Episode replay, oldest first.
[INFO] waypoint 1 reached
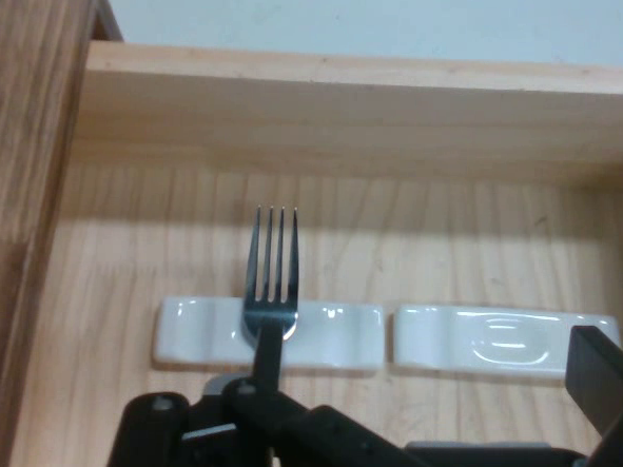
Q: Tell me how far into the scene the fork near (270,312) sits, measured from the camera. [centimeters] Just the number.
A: 32.1
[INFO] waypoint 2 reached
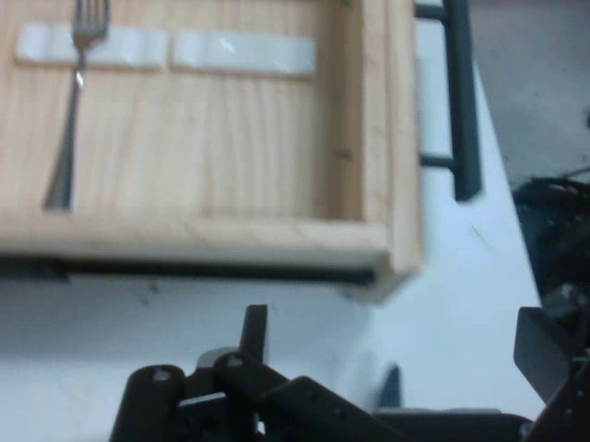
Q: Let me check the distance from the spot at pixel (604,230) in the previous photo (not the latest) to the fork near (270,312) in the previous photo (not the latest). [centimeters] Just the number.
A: 19.2
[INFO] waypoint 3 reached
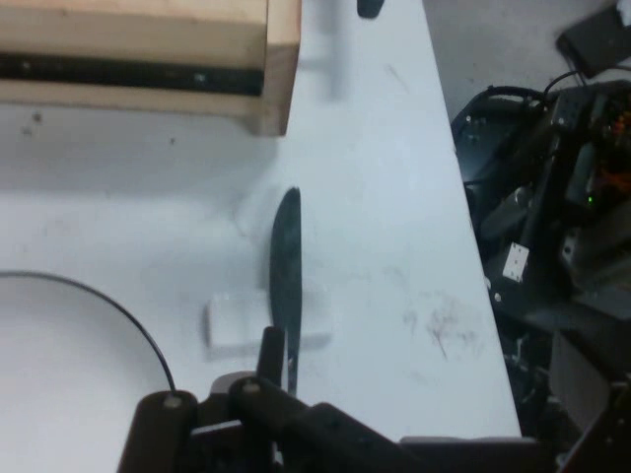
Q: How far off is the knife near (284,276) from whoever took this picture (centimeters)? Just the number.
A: 33.5
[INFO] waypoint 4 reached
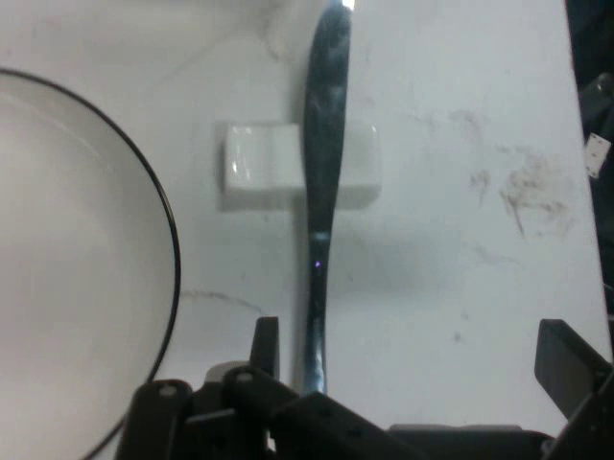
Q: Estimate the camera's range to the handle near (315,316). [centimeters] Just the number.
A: 25.3
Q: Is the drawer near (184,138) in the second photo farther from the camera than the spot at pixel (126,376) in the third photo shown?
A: yes
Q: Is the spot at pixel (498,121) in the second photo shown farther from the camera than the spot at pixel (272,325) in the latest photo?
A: yes
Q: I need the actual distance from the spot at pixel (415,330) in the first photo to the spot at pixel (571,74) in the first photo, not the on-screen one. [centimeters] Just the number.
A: 14.2
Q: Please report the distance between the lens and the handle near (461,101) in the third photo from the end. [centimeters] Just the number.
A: 38.7
